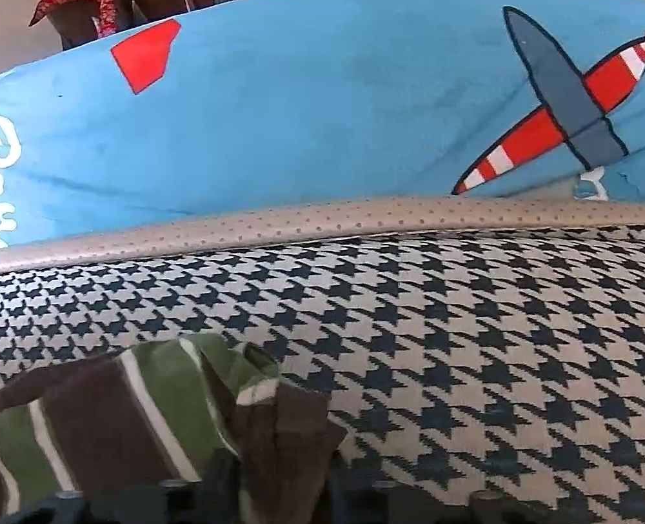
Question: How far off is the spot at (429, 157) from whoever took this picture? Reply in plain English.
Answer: 12.6 inches or so.

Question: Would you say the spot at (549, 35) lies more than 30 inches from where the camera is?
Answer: no

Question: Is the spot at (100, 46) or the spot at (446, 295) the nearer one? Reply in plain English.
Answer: The spot at (446, 295) is in front.

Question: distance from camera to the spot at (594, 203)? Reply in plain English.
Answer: That's 11.9 inches.

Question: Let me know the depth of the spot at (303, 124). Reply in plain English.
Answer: Looks like 12.8 inches.

